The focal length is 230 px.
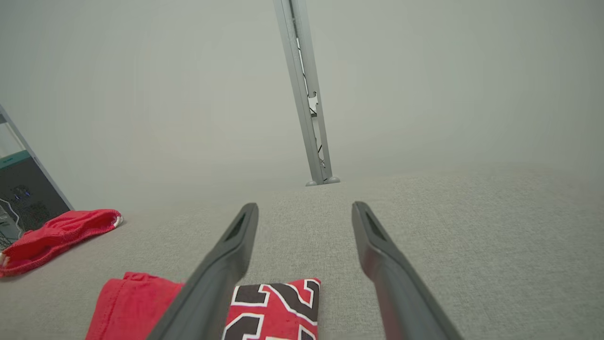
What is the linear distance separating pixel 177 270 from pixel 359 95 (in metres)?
0.586

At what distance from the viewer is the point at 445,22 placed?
1.752 ft

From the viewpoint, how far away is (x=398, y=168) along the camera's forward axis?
715 millimetres

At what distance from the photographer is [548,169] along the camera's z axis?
356 mm

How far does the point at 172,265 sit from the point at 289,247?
15.7 cm

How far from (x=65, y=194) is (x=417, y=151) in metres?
1.302

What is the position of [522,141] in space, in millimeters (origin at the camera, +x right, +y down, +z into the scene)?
(618, -129, 633)

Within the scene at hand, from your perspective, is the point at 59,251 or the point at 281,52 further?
the point at 281,52

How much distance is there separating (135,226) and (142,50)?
49.9 cm

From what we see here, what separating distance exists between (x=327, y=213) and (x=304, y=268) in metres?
0.108

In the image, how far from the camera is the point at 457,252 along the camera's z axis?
23.4 cm

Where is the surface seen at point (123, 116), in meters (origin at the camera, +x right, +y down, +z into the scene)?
(-0.560, -0.224, 0.718)

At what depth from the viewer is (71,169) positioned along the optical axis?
0.830m

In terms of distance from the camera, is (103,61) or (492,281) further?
(103,61)

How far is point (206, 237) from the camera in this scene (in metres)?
0.344

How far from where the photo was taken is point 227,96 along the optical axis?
0.662 metres

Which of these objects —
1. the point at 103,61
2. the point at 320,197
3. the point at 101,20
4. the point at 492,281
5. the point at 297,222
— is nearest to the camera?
the point at 492,281

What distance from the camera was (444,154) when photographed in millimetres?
678

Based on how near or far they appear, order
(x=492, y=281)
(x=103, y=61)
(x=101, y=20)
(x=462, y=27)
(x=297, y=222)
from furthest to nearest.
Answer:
(x=103, y=61)
(x=101, y=20)
(x=462, y=27)
(x=297, y=222)
(x=492, y=281)

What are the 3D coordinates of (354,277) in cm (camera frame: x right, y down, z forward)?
(5.2, 8.8, 22.9)

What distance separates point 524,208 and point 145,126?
0.916m

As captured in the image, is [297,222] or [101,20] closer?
[297,222]

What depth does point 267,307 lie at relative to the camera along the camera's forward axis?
0.563ft
